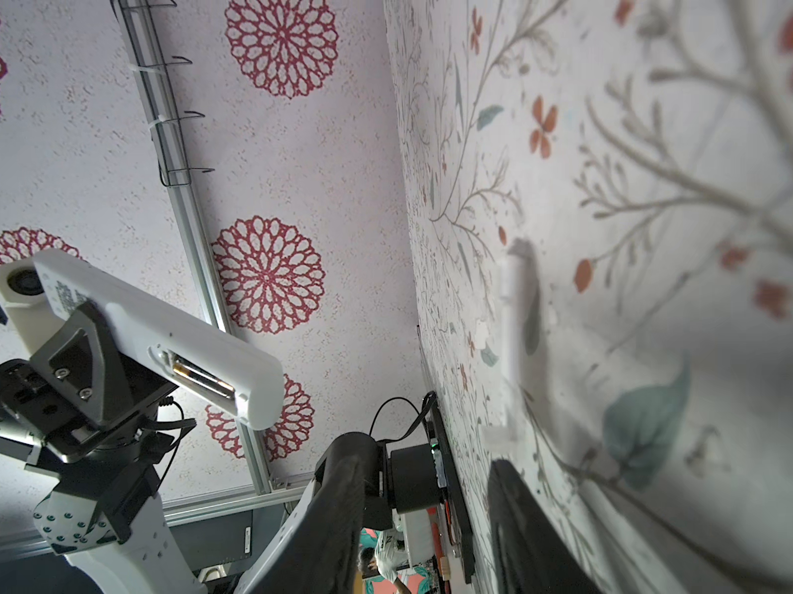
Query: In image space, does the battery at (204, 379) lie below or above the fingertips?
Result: above
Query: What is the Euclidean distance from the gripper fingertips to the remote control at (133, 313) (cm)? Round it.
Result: 21 cm
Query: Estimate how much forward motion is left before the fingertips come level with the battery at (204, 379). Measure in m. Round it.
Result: 0.10 m
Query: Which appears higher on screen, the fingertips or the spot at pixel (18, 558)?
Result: the fingertips
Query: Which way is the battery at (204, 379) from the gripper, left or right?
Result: left
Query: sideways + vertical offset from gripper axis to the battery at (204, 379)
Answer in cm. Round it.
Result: left by 13 cm; down by 5 cm
